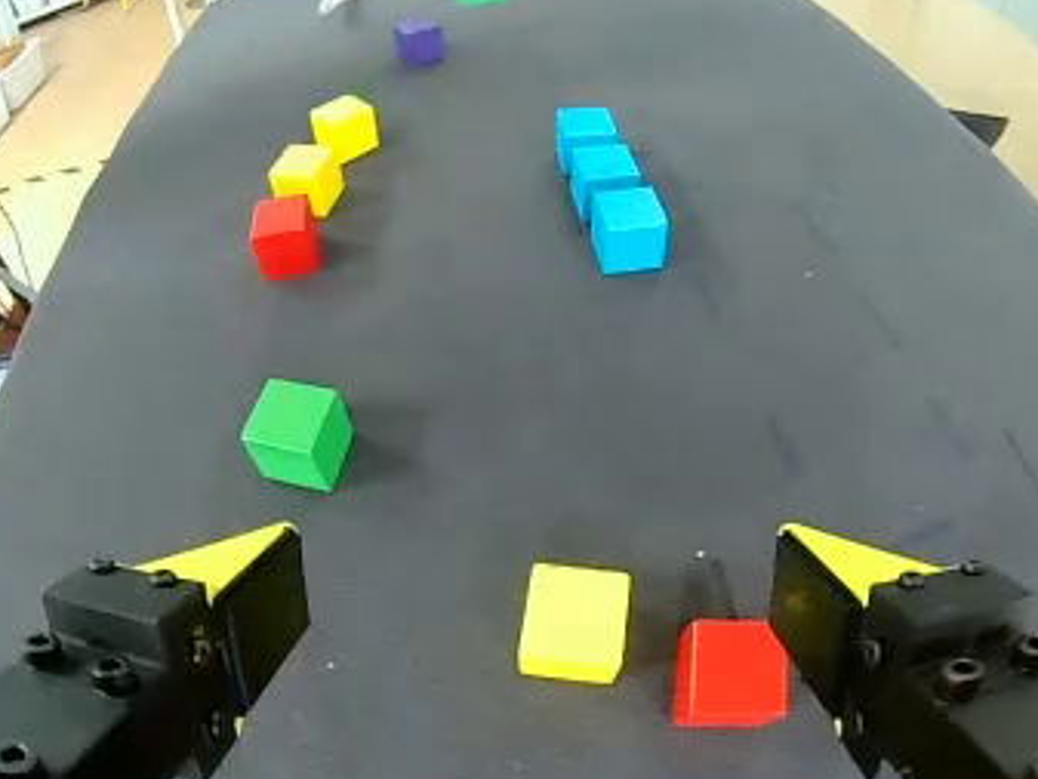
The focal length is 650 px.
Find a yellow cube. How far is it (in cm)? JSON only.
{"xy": [580, 608], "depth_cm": 17.7}
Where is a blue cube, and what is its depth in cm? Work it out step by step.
Pixel: (626, 220)
Edges: (624, 188), (635, 273)
Span in pixels = √((635 − 624)² + (273 − 188)²) = 86 px
True span ≈ 4.2 cm
Depth = focal length × true span / span in pixels = 650 × 4.2 / 86 = 31.7 cm
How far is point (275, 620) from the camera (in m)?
0.087
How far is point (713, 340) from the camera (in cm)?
29.1
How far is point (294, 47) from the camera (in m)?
0.526
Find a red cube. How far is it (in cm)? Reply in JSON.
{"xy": [731, 685], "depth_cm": 16.0}
